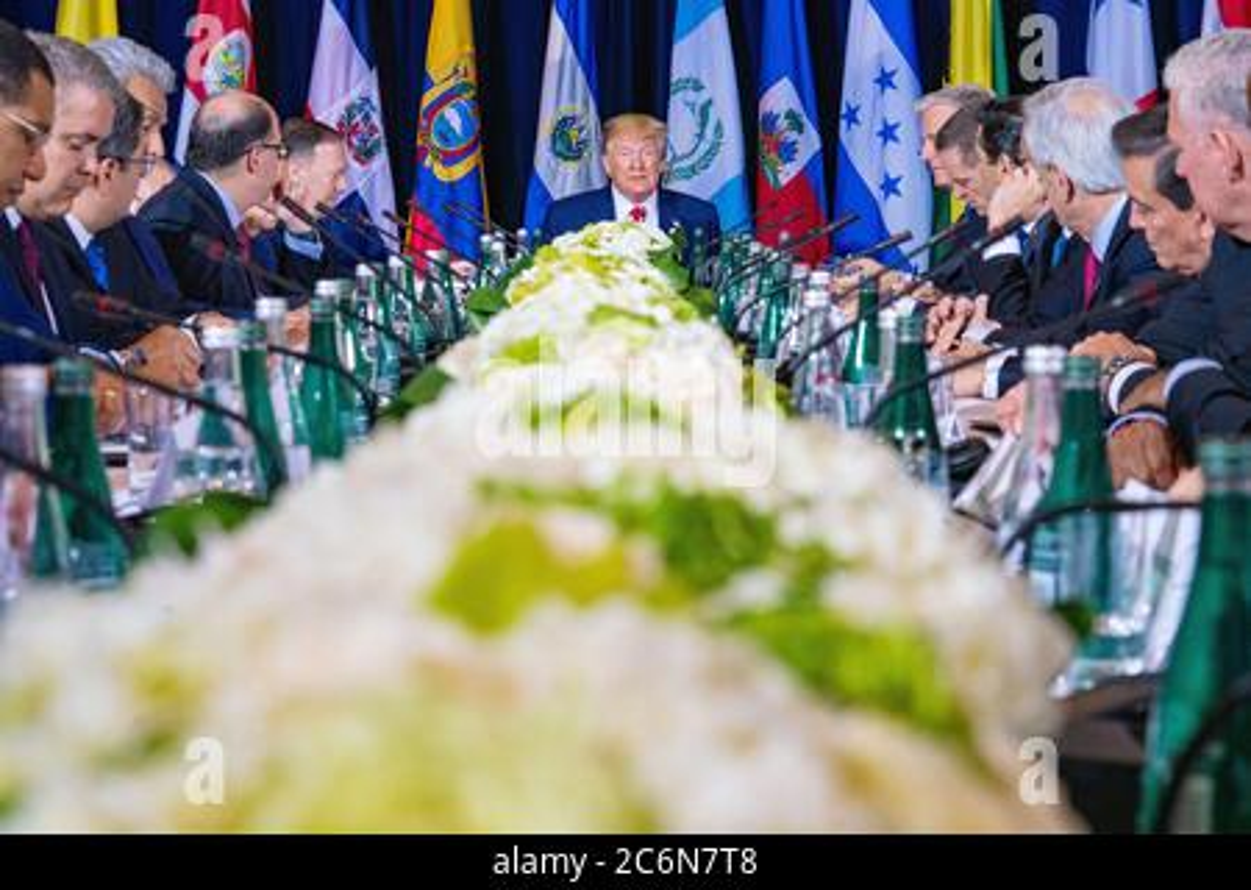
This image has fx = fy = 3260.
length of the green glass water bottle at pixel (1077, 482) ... 1.0 feet
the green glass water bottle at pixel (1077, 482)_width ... 0.3 feet
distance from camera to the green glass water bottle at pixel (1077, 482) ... 13.1 feet
